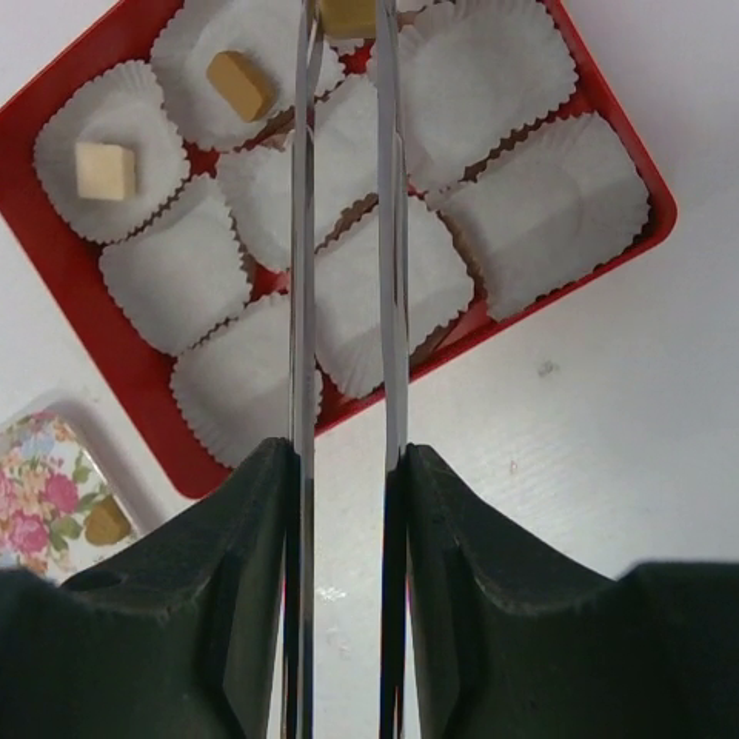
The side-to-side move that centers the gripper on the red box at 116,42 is 10.9 centimetres left.
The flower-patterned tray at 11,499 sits 34.6 centimetres from the gripper's fingertips.
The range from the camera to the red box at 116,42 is 30.8 centimetres.
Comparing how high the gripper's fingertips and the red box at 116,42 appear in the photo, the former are lower.
